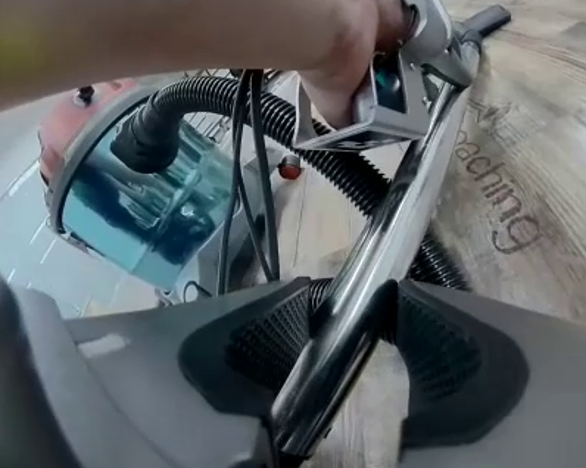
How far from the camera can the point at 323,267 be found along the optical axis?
0.301 m

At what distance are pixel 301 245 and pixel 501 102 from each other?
1.144 feet

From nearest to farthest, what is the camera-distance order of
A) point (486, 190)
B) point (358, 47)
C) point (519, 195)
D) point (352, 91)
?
point (358, 47) < point (352, 91) < point (519, 195) < point (486, 190)

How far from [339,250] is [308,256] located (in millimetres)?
58

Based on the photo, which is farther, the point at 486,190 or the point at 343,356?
the point at 486,190

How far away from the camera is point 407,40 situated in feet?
0.264

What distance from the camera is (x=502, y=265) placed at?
12.5 cm

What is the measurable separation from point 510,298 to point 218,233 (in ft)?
1.226

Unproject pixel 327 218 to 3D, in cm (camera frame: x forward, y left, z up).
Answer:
(33.8, -5.1, 2.3)

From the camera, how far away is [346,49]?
7.5 cm

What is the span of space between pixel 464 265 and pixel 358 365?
12.5cm

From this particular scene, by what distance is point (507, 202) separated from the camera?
5.24 inches

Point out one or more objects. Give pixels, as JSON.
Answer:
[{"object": "vacuum cleaner", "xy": [133, 189]}]

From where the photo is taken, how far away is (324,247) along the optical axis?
31.5cm

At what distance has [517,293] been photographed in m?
0.110

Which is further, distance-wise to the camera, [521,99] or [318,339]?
[521,99]

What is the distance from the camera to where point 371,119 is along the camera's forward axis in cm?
9.1

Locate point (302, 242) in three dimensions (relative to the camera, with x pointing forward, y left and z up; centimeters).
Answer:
(36.1, -1.5, -1.3)
